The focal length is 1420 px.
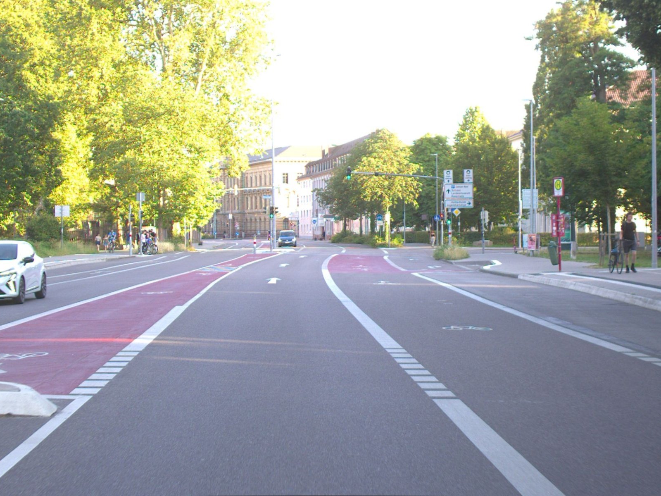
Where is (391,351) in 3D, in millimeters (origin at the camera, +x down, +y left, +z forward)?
(1325, -785, 18186)

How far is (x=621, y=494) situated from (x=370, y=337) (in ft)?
40.3

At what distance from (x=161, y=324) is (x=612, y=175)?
33830 millimetres

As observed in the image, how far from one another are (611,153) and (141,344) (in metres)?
37.1

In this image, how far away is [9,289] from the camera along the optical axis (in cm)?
3120

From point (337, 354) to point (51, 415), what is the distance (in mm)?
6832

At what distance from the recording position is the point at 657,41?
26.6 meters

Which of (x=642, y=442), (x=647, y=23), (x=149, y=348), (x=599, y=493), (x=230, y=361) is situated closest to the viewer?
(x=599, y=493)

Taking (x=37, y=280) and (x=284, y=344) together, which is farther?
(x=37, y=280)

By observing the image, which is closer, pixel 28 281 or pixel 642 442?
pixel 642 442

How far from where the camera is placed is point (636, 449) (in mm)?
10195

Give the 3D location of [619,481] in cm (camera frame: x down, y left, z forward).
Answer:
(144, -179, 883)

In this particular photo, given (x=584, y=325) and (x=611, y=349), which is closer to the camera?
(x=611, y=349)

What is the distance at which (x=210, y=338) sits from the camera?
799 inches

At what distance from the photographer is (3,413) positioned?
37.5 ft

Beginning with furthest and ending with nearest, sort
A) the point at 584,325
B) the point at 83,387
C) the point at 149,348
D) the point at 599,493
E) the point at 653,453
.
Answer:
the point at 584,325 > the point at 149,348 > the point at 83,387 > the point at 653,453 > the point at 599,493

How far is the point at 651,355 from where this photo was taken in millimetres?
18336

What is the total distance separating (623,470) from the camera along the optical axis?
9232 mm

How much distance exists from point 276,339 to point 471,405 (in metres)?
7.75

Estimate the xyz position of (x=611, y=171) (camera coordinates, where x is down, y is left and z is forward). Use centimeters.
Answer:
(-287, -1064, 5373)

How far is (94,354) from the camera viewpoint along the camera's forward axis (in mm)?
17637

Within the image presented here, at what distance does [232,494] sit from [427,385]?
20.7ft

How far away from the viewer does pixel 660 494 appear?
28.0ft
